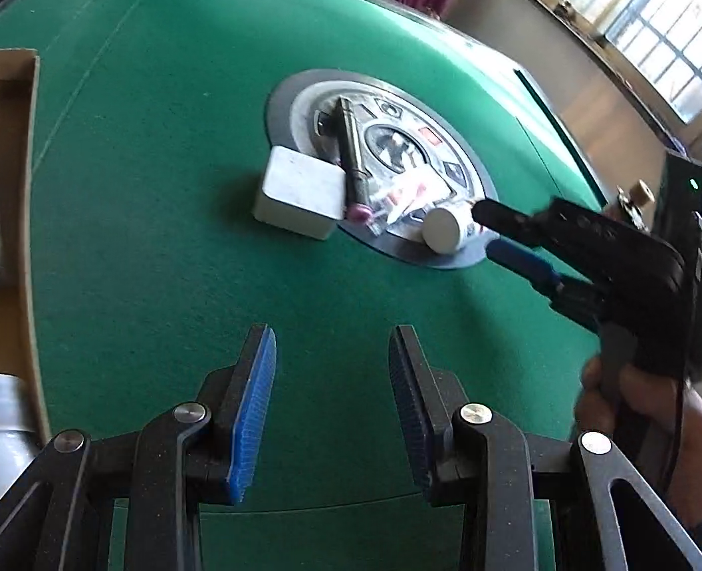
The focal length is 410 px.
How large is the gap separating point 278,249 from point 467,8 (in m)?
2.139

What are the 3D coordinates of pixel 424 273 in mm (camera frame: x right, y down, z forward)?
(50, -8, 276)

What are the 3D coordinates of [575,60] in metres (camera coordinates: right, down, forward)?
(0.888, -0.836, 1.235)

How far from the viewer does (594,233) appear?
0.172 metres

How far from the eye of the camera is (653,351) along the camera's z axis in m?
0.162

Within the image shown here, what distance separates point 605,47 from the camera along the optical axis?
1214 mm

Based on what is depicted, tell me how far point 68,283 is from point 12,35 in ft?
0.824

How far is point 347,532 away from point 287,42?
0.410m

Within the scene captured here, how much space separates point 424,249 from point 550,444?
8.58 inches

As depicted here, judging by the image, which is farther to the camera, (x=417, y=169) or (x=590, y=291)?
(x=417, y=169)

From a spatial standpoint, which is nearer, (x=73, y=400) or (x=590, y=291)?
(x=73, y=400)

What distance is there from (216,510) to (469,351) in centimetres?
18.0

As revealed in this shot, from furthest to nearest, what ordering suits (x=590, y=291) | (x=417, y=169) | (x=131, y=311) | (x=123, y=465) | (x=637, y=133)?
(x=637, y=133) → (x=417, y=169) → (x=590, y=291) → (x=131, y=311) → (x=123, y=465)

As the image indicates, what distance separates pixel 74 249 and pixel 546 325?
33.6 centimetres

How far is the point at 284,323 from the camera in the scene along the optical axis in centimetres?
21.0

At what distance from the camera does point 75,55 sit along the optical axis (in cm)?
22.6

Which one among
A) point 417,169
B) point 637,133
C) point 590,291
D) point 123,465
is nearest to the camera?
point 123,465

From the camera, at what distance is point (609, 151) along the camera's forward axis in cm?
115.1

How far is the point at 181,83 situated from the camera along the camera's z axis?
0.262 m

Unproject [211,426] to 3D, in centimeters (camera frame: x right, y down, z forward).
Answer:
(-2.9, 3.0, 7.9)

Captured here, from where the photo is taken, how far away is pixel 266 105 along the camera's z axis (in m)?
0.291

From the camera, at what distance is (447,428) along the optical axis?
0.079m

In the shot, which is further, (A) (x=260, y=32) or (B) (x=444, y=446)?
(A) (x=260, y=32)
